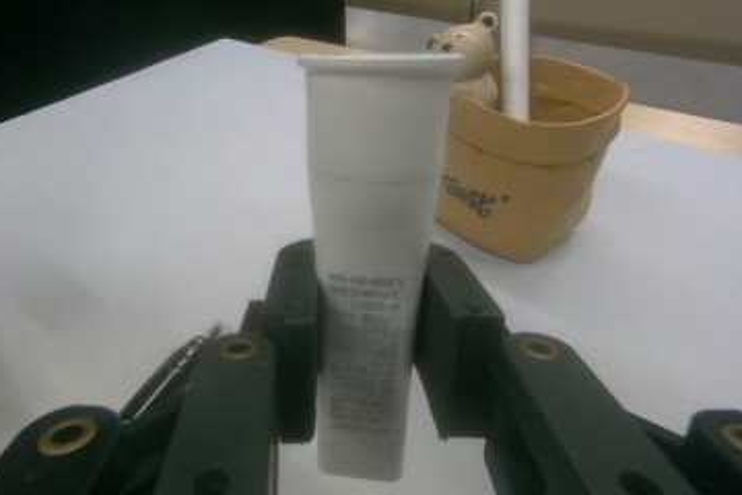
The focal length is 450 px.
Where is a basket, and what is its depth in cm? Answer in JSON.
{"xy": [528, 166], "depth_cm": 19.0}
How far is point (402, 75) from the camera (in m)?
0.066
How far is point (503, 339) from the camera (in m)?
0.072
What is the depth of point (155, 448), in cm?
6.4
